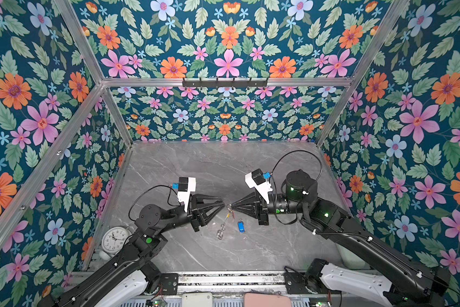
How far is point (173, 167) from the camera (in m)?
1.115
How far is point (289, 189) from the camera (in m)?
0.496
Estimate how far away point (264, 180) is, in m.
0.522
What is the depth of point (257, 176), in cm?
51.0
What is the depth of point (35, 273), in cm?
63.4
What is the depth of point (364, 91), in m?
0.899
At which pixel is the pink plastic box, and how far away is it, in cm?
(252, 301), 70.2 cm
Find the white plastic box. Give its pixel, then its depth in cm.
(190, 301), 70.5 cm
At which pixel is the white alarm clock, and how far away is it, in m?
(114, 238), 0.826 m
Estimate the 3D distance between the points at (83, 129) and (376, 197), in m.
1.292
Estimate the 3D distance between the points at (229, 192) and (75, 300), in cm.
70.4
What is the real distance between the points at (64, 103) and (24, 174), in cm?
29.9
